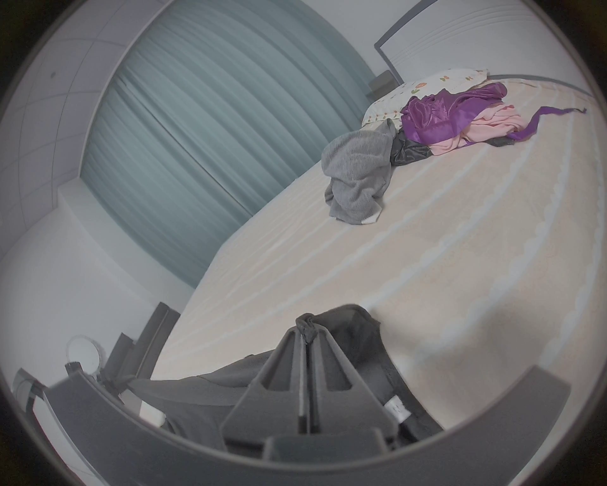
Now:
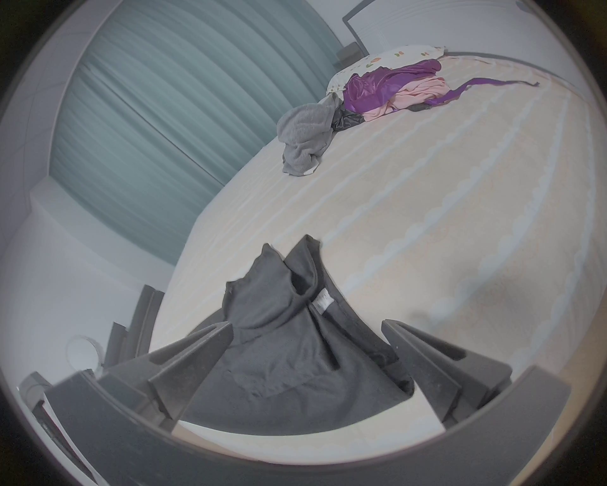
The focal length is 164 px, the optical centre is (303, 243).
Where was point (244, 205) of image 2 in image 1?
[274, 249]
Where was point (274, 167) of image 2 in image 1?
[312, 205]
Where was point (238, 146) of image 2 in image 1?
[270, 177]
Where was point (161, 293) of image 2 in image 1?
[176, 314]
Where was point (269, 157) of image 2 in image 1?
[304, 190]
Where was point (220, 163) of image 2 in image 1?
[250, 192]
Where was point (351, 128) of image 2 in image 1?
[416, 163]
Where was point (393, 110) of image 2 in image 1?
[467, 143]
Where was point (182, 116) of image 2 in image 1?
[215, 142]
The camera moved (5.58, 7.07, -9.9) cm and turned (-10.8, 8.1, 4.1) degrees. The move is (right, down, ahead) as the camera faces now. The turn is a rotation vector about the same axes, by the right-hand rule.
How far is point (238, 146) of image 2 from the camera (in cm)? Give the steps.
Match in image 1: (270, 177)
Lens distortion: too large to triangulate
Estimated depth ≈ 129.8 cm
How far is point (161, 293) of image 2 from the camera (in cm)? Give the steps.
Match in image 1: (176, 314)
Lens distortion: too large to triangulate
Estimated depth ≈ 176.3 cm
